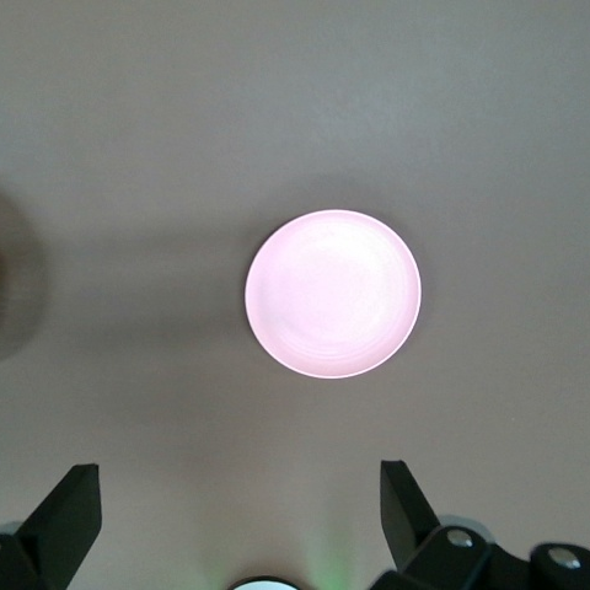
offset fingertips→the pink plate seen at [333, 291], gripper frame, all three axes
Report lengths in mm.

right by 86, up by 20 and forward by 395

